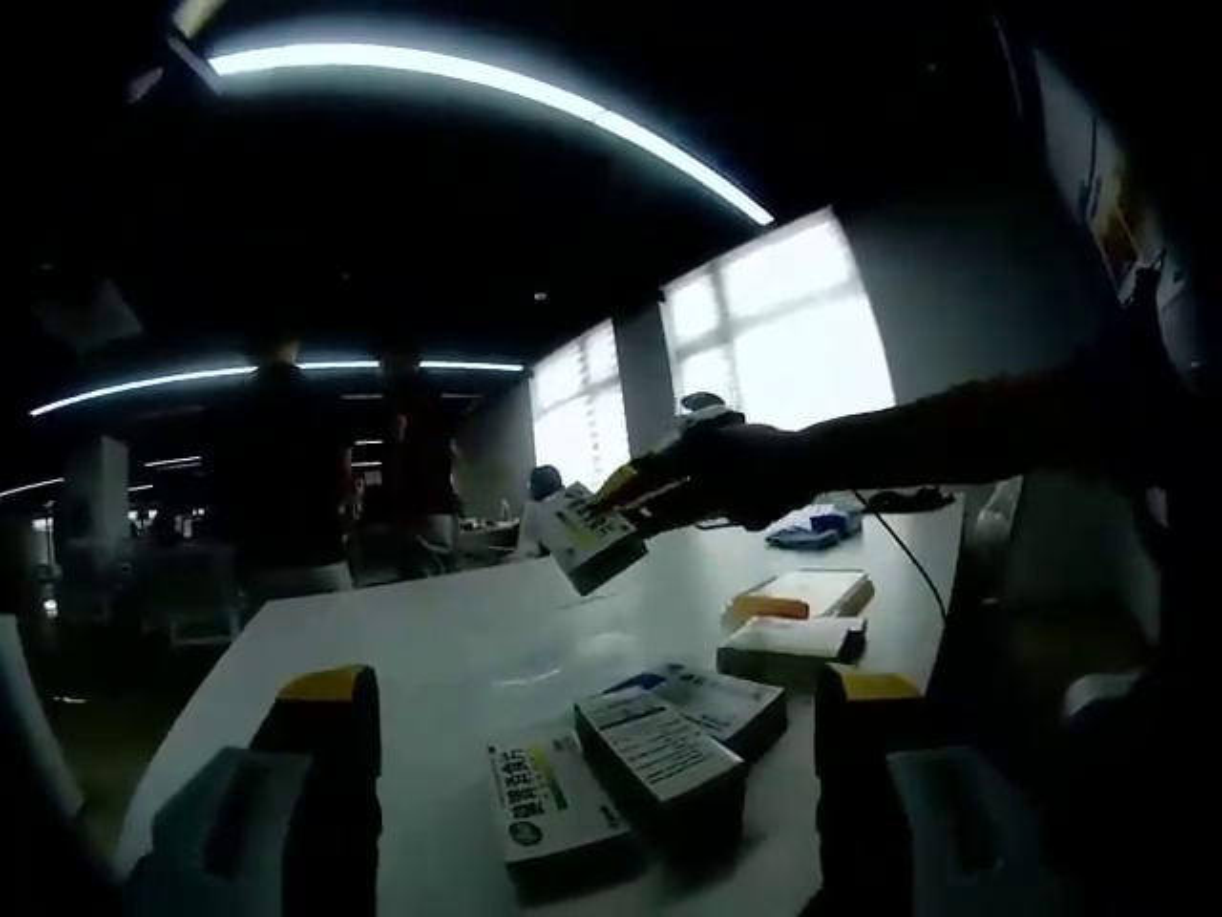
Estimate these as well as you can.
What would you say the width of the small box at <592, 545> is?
I'd put it at 2.3 inches.
